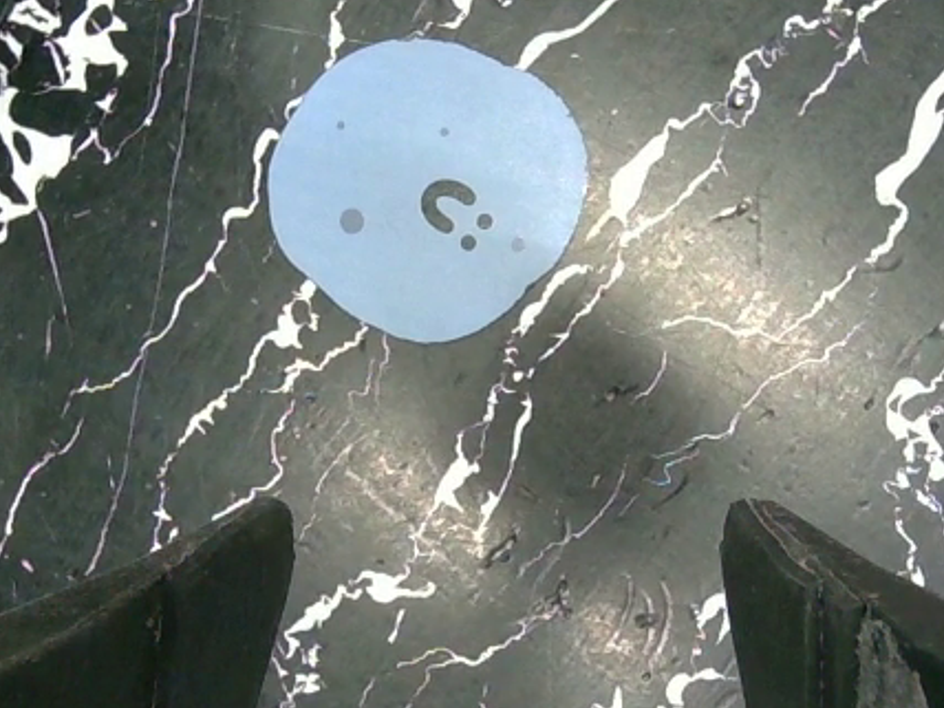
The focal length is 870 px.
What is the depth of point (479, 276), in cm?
24.6
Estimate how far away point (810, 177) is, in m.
0.239
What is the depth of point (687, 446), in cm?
25.0
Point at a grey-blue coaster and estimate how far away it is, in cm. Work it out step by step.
Location: (426, 181)
Endpoints: (287, 128), (564, 249)
Apparent size = sqrt((564 - 287)^2 + (249 - 128)^2) = 302 px
Actual size: about 8.5 cm
Depth = focal length * actual size / apparent size = 870 * 8.5 / 302 = 24.5 cm
